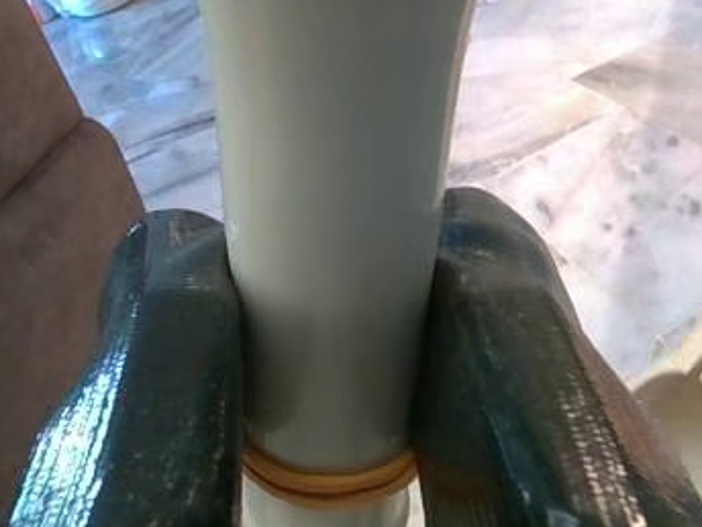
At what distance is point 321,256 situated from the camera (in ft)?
0.24

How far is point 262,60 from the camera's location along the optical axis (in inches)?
2.52

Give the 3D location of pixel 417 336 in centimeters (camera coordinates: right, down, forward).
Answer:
(0.6, 0.7, 8.4)

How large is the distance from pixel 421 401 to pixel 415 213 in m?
0.02

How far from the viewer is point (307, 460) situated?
92 mm

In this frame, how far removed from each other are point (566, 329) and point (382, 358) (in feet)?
0.06

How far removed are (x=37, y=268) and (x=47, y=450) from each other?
873 millimetres

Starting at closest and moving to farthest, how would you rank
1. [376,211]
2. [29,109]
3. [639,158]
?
[376,211]
[29,109]
[639,158]

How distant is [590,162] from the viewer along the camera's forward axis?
54.70 inches

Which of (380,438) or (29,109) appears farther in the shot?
(29,109)

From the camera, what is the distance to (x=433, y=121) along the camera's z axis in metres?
0.07

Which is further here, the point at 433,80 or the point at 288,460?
the point at 288,460

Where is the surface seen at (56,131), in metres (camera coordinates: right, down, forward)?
(-0.334, -0.148, 0.909)

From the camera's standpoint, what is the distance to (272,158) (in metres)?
0.07

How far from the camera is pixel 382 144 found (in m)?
0.07

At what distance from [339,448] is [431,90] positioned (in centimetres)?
4.0

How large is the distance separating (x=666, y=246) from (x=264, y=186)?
121.3 centimetres

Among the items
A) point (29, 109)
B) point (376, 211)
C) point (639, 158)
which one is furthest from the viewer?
point (639, 158)

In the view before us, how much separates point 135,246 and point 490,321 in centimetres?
4.5

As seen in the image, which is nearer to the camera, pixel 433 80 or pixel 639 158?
pixel 433 80

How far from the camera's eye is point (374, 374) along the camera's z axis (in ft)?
0.28

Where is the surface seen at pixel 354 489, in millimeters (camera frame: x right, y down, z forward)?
(0, 25, 94)

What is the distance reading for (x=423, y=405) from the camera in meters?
0.09
